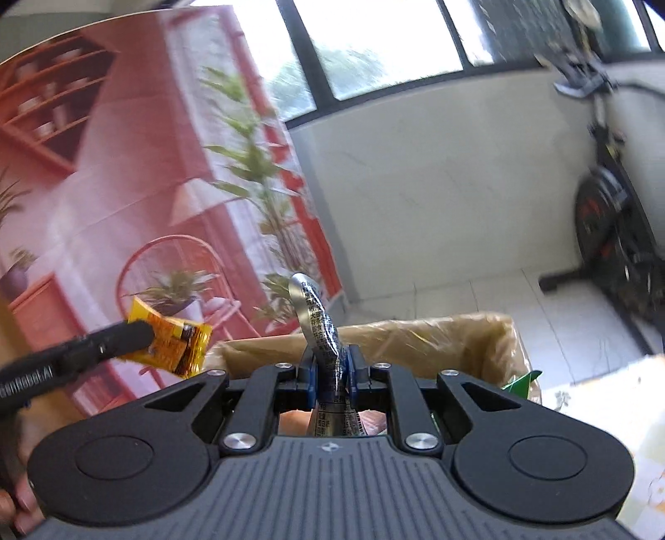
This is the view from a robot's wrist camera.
distance from camera to point column 242, row 148? 1096 mm
Point column 492, row 330 — depth? 218 mm
How do point column 346, row 198 and point column 195, row 117 compare, which is closer to the camera? point column 195, row 117
Say which is nearer to the lens: point column 70, row 364 or point column 537, row 364. point column 70, row 364
what depth is point column 475, row 299 at 1394 mm
Estimate the true distance between point column 475, row 299 and point column 492, row 330. 1315 mm
